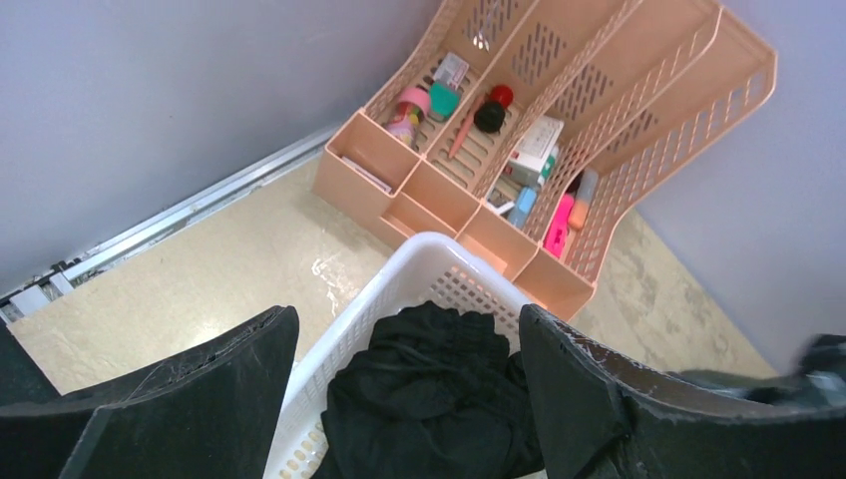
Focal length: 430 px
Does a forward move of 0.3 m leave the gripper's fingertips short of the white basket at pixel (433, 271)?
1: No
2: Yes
1
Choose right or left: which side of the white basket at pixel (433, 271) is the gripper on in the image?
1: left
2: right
1
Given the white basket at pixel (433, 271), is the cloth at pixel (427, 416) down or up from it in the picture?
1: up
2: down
2
